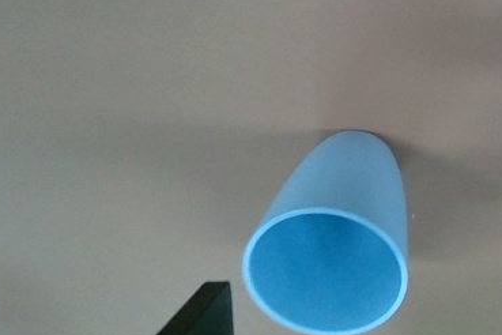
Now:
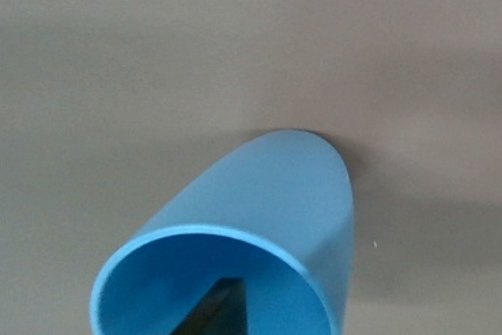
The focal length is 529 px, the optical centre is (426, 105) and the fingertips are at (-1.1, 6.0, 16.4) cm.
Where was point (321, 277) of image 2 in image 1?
[396, 242]
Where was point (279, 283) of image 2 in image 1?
[365, 247]
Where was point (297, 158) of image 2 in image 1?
[362, 153]
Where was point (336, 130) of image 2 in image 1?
[388, 129]
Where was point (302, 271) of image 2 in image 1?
[386, 238]
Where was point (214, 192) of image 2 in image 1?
[315, 183]
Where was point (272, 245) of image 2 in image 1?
[366, 221]
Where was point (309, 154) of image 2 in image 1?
[370, 149]
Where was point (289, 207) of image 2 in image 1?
[369, 193]
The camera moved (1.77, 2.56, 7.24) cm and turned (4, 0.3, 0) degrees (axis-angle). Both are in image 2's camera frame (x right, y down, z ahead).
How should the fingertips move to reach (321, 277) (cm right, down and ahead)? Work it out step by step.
Match in image 1: (396, 242)
Lens distortion: small
Corrected for the turn = (396, 242) rotated by (-4, -0.3, 0) degrees = (393, 282)
Shift in x = 393 - 321 = 72 px
Pixels from centre = 393 - 426 = -33 px
Depth = (focal length * move right - pixels from centre * move ahead) / shift = (529 * 1.77 - (-33) * 7.24) / 72 = (936.33 - (-238.92)) / 72 = 1175.25 / 72 = 16.3 cm
Right of the camera = (x - centre x) * depth / focal length = (321 - 426) * 16.3 / 529 = -3.2 cm
Down from the camera = (y - centre y) * depth / focal length = (277 - 105) * 16.3 / 529 = 5.3 cm
From the fingertips = (right, down, depth) - fingertips = (-3.2, 5.3, 16.3) - (-1.1, 6.0, 16.4) = (-2.1, -0.7, -0.1) cm
Between the fingers? maybe
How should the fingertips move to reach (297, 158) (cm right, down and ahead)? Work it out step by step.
Match in image 1: (362, 153)
Lens distortion: small
Corrected for the turn = (362, 153) rotated by (-4, -0.3, 0) degrees = (359, 191)
Shift in x = 359 - 297 = 62 px
Pixels from centre = 359 - 426 = -67 px
Depth = (focal length * move right - pixels from centre * move ahead) / shift = (529 * 1.77 - (-67) * 7.24) / 62 = (936.33 - (-485.08)) / 62 = 1421.41 / 62 = 22.9 cm
Right of the camera = (x - centre x) * depth / focal length = (297 - 426) * 22.9 / 529 = -5.6 cm
Down from the camera = (y - centre y) * depth / focal length = (158 - 105) * 22.9 / 529 = 2.3 cm
From the fingertips = (right, down, depth) - fingertips = (-5.6, 2.3, 22.9) - (-1.1, 6.0, 16.4) = (-4.5, -3.7, 6.5) cm
Between the fingers? no
